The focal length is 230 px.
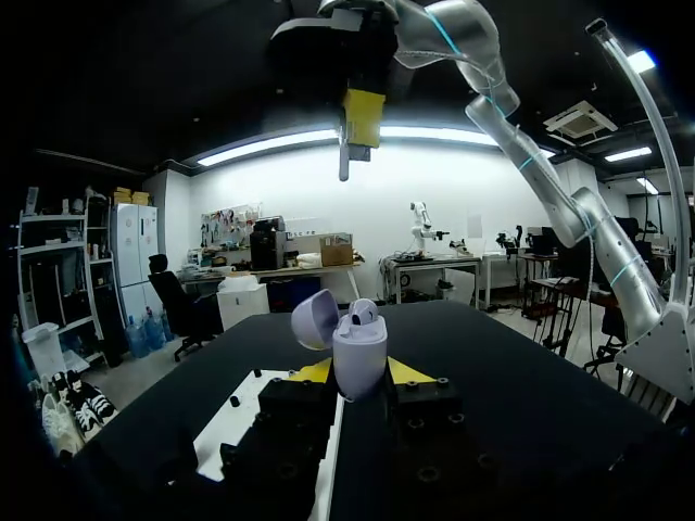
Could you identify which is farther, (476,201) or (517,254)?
(476,201)

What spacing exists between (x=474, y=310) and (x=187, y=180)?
445.7 cm

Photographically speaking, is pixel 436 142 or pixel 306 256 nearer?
pixel 306 256

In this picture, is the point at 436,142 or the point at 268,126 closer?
the point at 268,126

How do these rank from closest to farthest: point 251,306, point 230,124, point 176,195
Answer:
point 251,306, point 230,124, point 176,195

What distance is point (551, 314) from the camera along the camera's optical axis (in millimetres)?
2165

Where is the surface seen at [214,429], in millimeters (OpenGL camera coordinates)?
(-170, -178, -174)

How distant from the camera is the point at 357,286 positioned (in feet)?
10.38

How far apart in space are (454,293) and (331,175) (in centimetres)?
235.6

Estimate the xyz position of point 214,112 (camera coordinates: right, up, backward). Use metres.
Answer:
(-2.191, 2.372, -2.198)

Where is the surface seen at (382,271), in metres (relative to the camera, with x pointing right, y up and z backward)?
(0.251, 0.020, -2.980)

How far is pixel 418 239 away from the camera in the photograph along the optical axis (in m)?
2.76

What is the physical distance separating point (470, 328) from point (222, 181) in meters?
3.94

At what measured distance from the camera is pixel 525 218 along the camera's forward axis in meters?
3.11

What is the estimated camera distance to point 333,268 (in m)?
2.46

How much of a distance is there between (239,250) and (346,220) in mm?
1656

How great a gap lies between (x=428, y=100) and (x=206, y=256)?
13.250 ft

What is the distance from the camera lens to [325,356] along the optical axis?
0.39 m

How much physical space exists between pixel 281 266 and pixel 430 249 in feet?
6.24

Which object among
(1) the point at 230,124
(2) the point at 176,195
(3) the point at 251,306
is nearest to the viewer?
(3) the point at 251,306

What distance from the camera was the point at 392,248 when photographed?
312.9 centimetres

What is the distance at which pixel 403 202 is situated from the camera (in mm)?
3085

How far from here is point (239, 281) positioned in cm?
205.7
